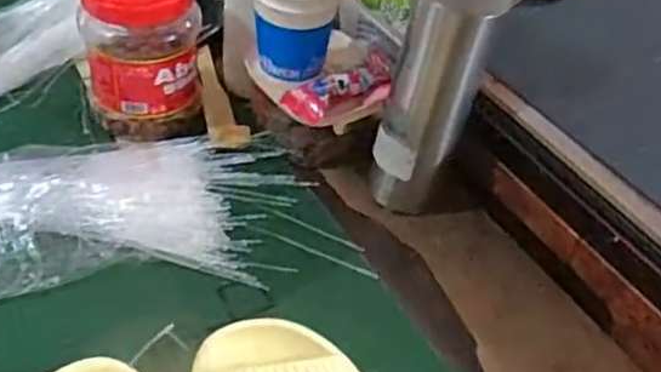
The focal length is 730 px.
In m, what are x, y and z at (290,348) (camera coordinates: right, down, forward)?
(-0.025, 0.101, 0.462)

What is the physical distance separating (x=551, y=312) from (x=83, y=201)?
1.146 ft

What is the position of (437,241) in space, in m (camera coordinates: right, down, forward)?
(0.084, 0.043, 0.576)

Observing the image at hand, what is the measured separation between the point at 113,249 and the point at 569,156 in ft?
1.07

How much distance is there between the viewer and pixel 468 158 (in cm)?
60.7

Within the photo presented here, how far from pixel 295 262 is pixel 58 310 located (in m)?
0.16

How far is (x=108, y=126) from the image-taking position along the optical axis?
0.62 m

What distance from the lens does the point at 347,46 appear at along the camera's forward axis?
657mm

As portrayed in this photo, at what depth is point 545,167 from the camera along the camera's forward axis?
0.54 meters

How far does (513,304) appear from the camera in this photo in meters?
0.55

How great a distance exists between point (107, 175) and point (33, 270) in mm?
83

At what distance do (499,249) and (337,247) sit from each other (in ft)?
0.44

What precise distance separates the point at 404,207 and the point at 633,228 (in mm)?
174

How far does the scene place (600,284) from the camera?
1.719 ft

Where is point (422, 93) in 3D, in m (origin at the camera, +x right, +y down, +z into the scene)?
(0.068, -0.069, 0.541)

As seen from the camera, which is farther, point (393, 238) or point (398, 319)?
point (393, 238)

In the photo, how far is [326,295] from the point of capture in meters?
0.52

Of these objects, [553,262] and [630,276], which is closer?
[630,276]

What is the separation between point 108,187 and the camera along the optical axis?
1.745 feet

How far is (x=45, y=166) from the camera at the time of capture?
54.4 cm
